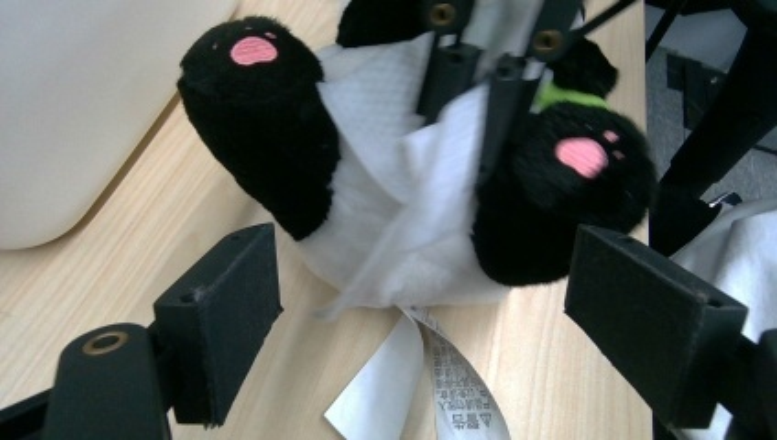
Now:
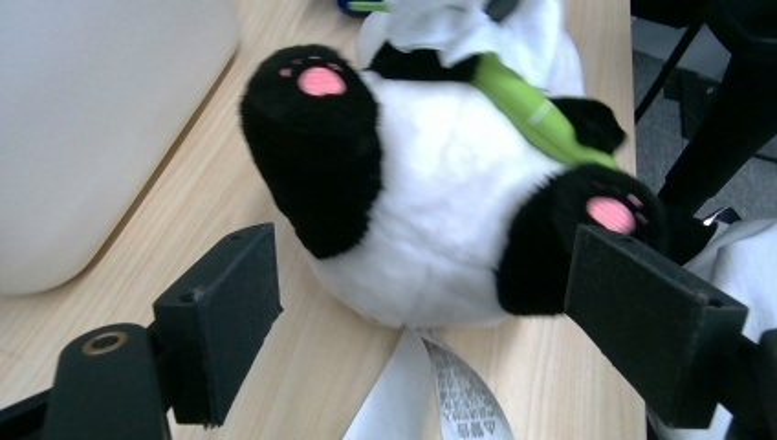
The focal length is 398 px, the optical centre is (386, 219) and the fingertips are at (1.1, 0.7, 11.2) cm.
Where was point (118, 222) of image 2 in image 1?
[112, 179]
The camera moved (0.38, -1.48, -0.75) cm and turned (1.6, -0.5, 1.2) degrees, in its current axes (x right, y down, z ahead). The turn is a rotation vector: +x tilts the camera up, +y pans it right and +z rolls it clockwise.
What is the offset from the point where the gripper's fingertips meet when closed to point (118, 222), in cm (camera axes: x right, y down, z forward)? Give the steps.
Same point in image 1: (112, 179)
Lens distortion: small
With the camera's turn undone = (112, 179) rotated by (-1.6, 0.5, -1.2) degrees = (117, 196)
Shift in y = 196 - 222 = -26 px
Pixels from centre = 196 - 219 = -23 px
Depth = (focal length × move down - pixels from centre × move ahead) / shift = (398 × (-1.48) - (-23) × (-0.75)) / (-26) = (-589.04 - 17.25) / (-26) = -606.29 / (-26) = 23.3 cm
Right of the camera ≈ -15.9 cm
Down from the camera ≈ 0.2 cm
Offset = (right, down, depth) - fingertips = (-15.9, 0.2, 23.3) - (1.1, 0.7, 11.2) = (-17.0, -0.5, 12.1) cm
Between the fingers? no
